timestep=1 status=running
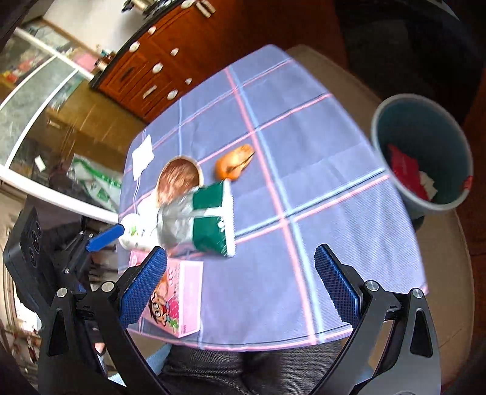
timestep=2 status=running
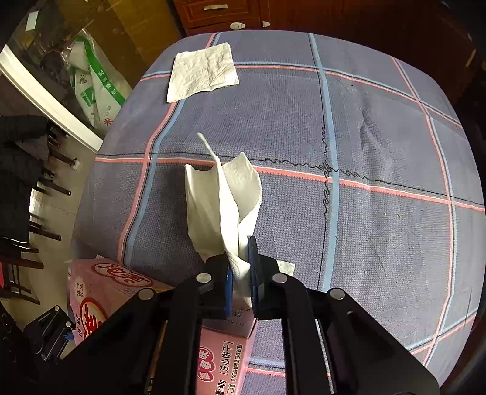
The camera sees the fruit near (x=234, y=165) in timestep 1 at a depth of 11 inches.
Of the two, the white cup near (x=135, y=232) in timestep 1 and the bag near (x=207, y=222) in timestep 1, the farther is the white cup.
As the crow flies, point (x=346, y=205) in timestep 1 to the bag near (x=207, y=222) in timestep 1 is 7 inches.
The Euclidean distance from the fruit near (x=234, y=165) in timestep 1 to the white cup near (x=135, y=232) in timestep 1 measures 8 inches.
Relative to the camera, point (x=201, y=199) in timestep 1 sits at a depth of 10 inches.
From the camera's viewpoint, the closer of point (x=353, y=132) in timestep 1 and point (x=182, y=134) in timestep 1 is point (x=353, y=132) in timestep 1.
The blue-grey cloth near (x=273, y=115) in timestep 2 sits 7 inches from the camera.
